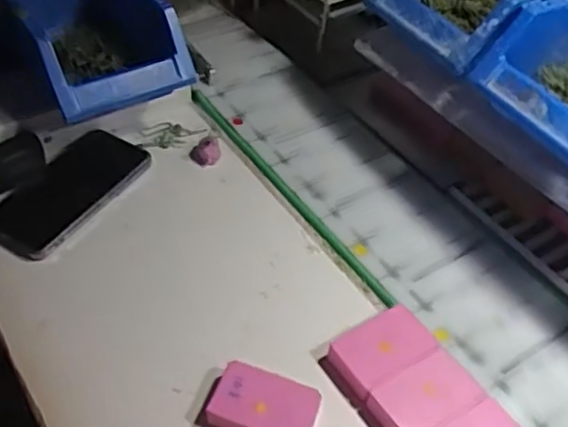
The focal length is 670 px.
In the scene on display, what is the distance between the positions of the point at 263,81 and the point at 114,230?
23.6 cm

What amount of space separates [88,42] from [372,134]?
0.293 meters

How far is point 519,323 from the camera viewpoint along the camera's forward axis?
0.525 m

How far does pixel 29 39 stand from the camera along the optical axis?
1.779ft

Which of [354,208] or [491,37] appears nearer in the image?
[491,37]

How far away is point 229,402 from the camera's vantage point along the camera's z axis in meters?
0.436

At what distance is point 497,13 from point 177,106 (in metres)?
0.318

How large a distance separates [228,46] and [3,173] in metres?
0.323

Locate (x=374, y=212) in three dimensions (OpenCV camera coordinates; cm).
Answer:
(7.8, 0.0, 58.2)

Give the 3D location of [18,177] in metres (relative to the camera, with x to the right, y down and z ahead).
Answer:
(-0.228, -0.031, 0.565)

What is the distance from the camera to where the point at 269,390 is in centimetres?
44.4

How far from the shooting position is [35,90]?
22.69 inches

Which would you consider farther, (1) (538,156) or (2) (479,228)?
(2) (479,228)

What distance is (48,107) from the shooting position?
0.581 m

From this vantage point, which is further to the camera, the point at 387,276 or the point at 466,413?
the point at 387,276

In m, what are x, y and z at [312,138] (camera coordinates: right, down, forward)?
(0.027, -0.073, 0.653)

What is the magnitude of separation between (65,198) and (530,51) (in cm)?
38.7

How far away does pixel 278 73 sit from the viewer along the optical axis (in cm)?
71.7

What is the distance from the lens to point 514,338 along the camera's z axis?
20.21 inches

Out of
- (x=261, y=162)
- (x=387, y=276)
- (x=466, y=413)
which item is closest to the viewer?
(x=466, y=413)

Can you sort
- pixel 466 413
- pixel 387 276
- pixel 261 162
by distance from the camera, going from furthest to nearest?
pixel 261 162
pixel 387 276
pixel 466 413

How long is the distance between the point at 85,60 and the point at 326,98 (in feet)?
0.811

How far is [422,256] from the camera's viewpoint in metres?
0.553
